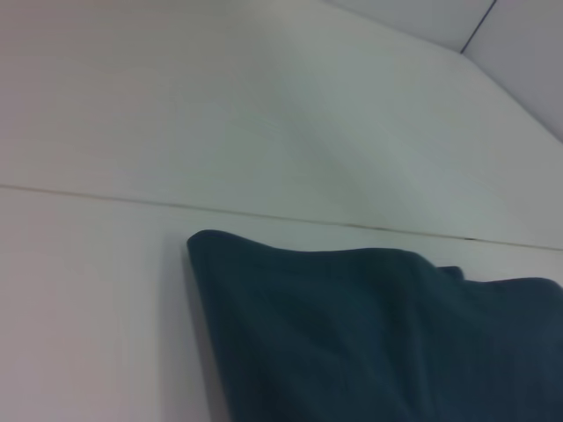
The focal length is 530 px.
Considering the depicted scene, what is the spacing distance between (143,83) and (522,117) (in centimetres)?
72.0

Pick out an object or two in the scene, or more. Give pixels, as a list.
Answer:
- shirt (352, 334)

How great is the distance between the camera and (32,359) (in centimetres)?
23.5

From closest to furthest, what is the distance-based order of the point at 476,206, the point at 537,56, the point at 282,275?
the point at 282,275, the point at 476,206, the point at 537,56

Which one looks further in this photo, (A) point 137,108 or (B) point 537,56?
(B) point 537,56

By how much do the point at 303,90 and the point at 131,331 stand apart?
0.40m

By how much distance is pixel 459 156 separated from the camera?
2.158ft

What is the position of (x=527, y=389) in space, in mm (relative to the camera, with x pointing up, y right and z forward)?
(-115, 167, 358)

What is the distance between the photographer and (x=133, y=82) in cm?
45.3

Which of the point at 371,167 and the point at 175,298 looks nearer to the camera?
the point at 175,298

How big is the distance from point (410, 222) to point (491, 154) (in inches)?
11.90

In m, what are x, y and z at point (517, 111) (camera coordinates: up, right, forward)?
(0.183, 0.425, 0.951)

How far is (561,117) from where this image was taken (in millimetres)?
951

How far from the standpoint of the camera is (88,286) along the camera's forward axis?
0.28 meters

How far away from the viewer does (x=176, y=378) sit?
257mm

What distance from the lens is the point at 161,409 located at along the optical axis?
24.2 centimetres

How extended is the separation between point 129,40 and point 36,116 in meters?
0.18

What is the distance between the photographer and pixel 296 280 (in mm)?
335
